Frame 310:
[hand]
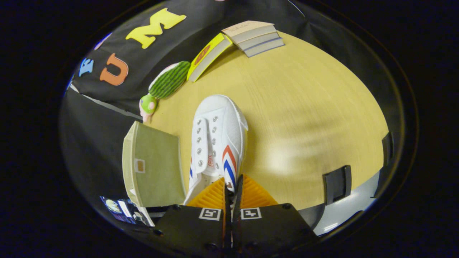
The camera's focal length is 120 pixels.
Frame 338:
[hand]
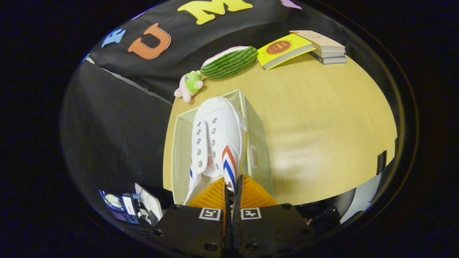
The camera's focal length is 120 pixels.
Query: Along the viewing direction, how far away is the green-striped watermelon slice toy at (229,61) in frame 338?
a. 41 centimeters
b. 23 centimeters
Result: a
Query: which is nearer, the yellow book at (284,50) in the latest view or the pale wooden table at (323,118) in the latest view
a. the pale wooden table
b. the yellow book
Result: a
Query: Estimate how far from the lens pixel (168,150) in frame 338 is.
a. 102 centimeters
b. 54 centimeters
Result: b
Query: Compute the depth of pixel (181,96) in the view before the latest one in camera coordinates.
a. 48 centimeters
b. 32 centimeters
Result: a
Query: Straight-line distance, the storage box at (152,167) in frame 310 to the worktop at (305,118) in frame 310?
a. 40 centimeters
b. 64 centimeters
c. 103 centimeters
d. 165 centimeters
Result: a
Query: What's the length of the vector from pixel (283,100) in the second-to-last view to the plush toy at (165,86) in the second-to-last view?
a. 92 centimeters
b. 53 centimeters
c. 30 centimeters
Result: b
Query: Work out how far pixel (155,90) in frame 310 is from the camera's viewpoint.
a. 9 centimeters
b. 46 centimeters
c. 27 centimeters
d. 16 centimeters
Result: b
